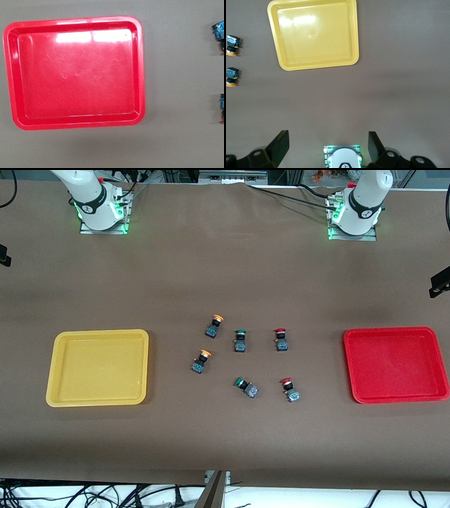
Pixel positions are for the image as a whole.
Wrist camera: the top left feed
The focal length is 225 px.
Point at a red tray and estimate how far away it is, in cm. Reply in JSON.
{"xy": [73, 72], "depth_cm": 58.5}
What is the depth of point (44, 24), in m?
0.543
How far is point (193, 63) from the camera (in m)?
0.582
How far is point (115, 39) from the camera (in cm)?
56.8
